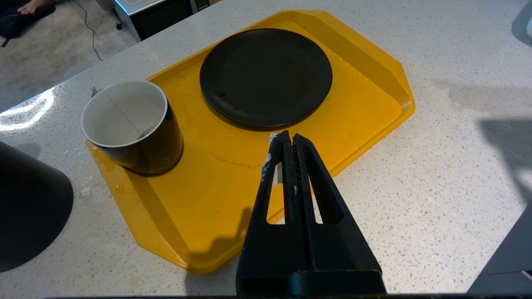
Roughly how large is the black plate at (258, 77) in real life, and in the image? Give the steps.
Actual size ≈ 20.1 cm
Opposite edges: (200, 82), (331, 73)
Size in the image = √((331 − 200)² + (82 − 73)²) = 131 px
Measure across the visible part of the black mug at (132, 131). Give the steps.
Actual size ≈ 11.2 cm
Opposite edges: (111, 85), (152, 174)
Size in the image = √((152 − 111)² + (174 − 85)²) = 98 px
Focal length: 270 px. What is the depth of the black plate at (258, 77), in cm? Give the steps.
Distance = focal length × actual size / size in the image = 270 × 20.1 / 131 = 41.4 cm
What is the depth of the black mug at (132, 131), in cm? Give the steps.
Distance = focal length × actual size / size in the image = 270 × 11.2 / 98 = 30.9 cm
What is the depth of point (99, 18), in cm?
178.0
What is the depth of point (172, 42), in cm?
48.0
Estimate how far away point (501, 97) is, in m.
0.41
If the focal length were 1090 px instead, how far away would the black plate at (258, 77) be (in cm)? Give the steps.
Distance = focal length × actual size / size in the image = 1090 × 20.1 / 131 = 167.2 cm
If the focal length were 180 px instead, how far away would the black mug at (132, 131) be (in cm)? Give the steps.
Distance = focal length × actual size / size in the image = 180 × 11.2 / 98 = 20.6 cm
